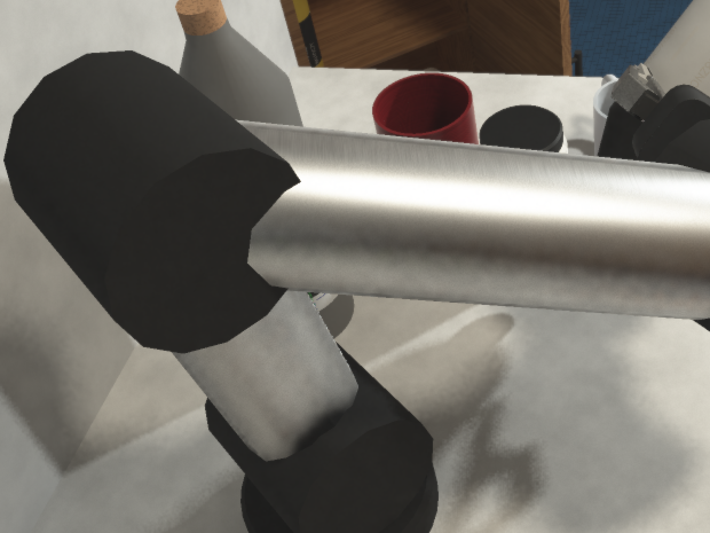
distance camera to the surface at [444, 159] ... 0.502 meters
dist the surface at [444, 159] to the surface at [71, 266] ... 0.185 meters
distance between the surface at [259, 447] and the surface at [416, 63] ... 1.334 meters
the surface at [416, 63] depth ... 1.862 meters
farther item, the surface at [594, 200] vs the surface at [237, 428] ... The surface at [237, 428]
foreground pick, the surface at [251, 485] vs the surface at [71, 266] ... The surface at [71, 266]
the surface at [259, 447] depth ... 0.629 meters
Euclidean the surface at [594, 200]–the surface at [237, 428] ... 0.258 meters
